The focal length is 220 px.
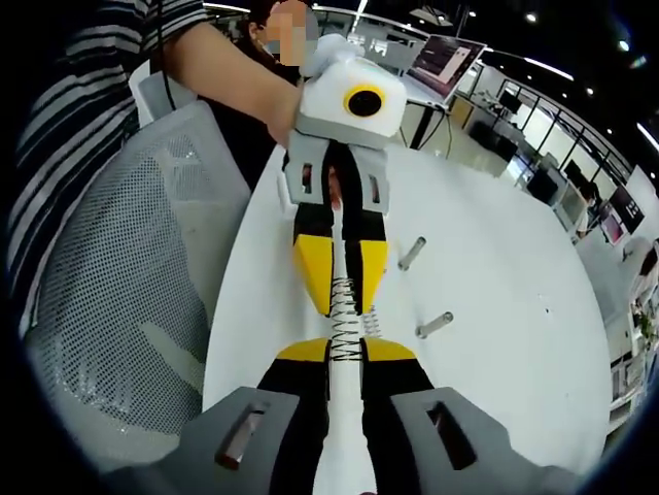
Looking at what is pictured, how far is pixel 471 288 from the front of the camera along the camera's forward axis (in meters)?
0.289

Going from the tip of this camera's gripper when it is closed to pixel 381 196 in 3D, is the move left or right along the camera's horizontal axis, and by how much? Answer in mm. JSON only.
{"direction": "right", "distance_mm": 28}

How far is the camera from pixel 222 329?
0.644 feet

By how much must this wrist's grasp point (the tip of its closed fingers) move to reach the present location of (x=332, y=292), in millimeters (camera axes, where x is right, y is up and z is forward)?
(-7, 34, 1)

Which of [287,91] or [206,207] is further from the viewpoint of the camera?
[206,207]

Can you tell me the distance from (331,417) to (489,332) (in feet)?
0.806

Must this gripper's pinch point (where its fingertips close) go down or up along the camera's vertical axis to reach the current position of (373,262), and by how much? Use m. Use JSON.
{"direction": "up", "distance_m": 0.050}

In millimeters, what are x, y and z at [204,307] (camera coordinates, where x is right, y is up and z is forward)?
(-166, -79, 227)

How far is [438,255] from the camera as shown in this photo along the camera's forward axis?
1.045 ft

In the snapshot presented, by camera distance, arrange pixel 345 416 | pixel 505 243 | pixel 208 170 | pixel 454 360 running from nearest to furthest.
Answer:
1. pixel 345 416
2. pixel 454 360
3. pixel 208 170
4. pixel 505 243

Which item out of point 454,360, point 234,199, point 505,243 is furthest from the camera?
point 505,243

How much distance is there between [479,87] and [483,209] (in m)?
5.368

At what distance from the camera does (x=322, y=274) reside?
12.3 centimetres

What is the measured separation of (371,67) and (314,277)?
5.47 inches

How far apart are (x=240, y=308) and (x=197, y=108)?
0.251 m

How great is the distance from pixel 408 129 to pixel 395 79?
304.7 centimetres

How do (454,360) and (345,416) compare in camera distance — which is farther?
(454,360)

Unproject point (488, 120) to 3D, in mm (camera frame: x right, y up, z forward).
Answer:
(3319, 2734, 3372)

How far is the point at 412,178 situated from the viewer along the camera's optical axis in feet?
1.473

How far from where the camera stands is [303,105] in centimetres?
12.6

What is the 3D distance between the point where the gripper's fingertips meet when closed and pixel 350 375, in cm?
9.7

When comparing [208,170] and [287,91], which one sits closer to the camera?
[287,91]

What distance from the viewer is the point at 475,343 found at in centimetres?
23.1

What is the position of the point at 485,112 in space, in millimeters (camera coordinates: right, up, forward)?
(3240, 2884, 3322)

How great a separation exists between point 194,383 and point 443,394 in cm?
25.4

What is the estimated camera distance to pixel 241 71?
176 mm

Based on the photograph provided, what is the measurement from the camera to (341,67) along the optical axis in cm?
10.4
